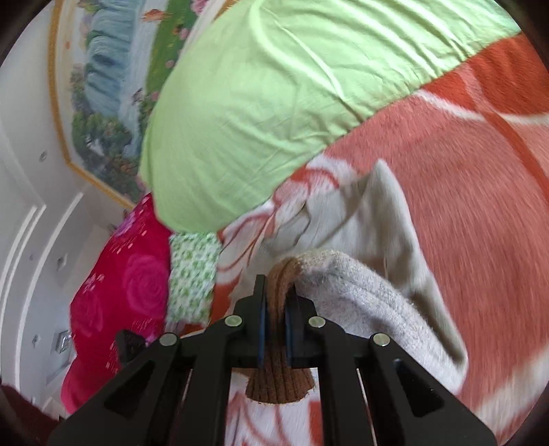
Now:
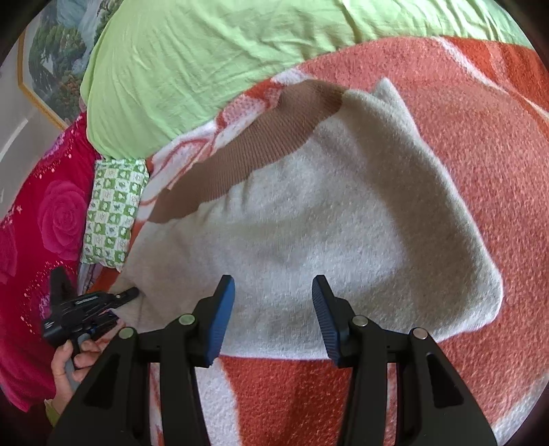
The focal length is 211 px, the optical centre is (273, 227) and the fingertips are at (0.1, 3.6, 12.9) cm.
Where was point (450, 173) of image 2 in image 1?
[433, 230]
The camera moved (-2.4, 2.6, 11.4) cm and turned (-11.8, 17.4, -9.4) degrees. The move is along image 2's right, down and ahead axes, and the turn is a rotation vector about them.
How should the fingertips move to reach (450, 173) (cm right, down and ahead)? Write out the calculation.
Same point in image 1: (433, 230)
Lens distortion: too large to triangulate
Depth by eye ≈ 12.1 cm
Right of the camera ≈ 14.4 cm
Down from the camera ≈ -4.4 cm
Offset = (right, down, depth) − fingertips = (14.4, -4.4, 12.1) − (0.1, 3.6, 12.9) = (14.3, -8.0, -0.8) cm
Is that point where the fingertips would close? no
